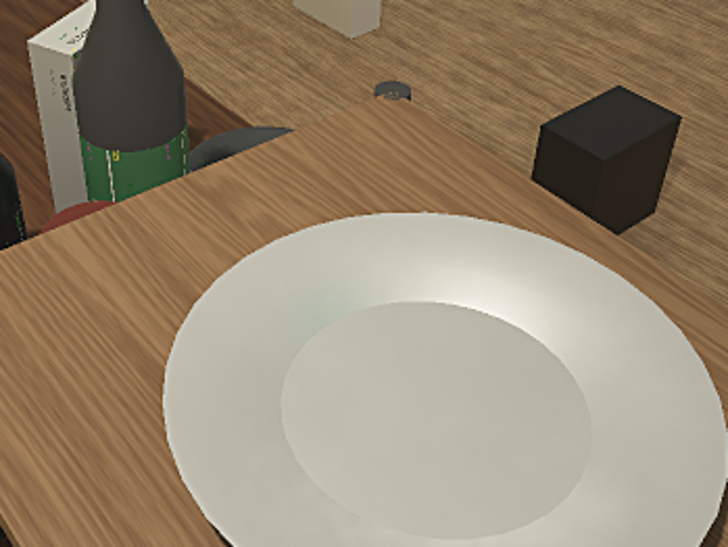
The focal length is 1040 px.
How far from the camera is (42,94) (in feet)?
2.446

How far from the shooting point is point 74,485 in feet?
1.236

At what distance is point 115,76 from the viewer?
0.651m

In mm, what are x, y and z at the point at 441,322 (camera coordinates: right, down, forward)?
(32, 20, 446)

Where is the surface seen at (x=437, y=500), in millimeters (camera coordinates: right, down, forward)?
(25, 80, 379)

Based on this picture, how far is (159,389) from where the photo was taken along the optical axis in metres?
0.414

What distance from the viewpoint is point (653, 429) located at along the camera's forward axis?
0.400m

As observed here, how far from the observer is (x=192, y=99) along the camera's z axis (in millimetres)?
1011

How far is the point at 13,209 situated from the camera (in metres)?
0.711

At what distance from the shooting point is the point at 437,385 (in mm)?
419

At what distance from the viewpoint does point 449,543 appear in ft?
1.196
